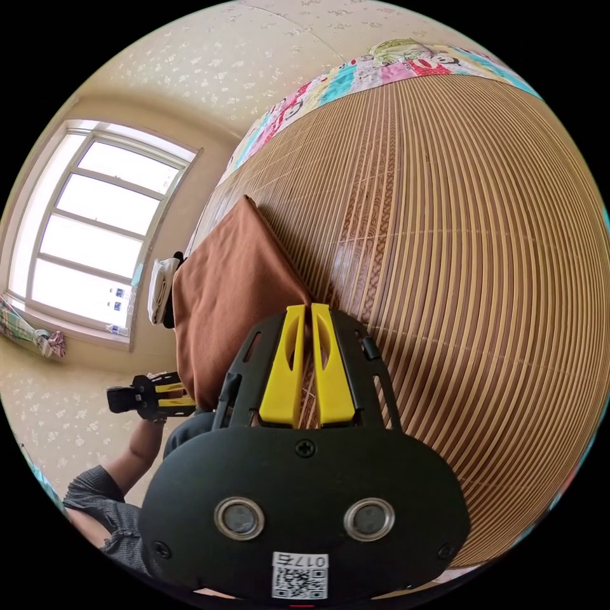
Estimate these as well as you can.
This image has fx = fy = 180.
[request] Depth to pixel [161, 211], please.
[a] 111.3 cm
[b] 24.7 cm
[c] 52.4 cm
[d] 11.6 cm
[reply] [a]
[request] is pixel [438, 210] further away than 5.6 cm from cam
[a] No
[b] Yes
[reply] [b]
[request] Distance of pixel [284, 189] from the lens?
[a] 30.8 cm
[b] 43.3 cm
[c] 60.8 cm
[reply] [a]
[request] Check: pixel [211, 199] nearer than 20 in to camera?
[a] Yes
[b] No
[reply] [b]
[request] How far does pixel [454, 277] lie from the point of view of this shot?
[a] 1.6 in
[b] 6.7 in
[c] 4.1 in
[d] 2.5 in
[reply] [c]
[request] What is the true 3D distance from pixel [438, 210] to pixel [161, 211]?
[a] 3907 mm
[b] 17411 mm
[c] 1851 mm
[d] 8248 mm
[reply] [c]
